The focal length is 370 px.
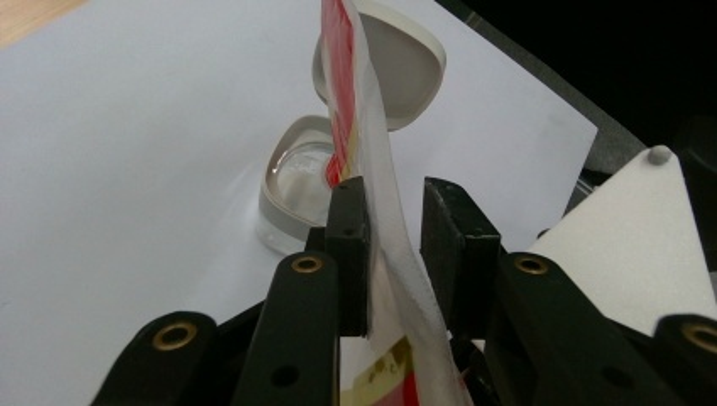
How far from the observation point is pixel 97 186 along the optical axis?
0.285 metres

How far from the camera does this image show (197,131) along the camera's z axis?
32.3 centimetres

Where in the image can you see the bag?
(367,109)

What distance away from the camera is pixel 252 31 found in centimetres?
37.4

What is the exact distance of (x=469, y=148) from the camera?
0.398 meters

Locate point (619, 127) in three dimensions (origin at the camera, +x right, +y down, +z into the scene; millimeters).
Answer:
(1041, -302, 1452)

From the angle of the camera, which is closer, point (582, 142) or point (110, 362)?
point (110, 362)

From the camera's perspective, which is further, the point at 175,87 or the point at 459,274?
the point at 175,87

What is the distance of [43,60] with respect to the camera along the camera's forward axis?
306mm

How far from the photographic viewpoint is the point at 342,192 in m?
0.102

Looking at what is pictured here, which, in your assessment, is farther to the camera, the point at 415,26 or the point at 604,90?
the point at 604,90

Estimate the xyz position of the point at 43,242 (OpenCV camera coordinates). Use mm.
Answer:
(-227, 28, 262)

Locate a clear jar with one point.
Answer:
[296, 181]

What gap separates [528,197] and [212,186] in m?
0.322

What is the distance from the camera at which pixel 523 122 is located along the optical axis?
0.432 meters

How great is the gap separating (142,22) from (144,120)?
0.106m

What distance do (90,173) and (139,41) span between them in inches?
5.34

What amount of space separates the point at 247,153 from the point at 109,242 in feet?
0.420

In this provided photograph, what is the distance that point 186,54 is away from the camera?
1.132ft
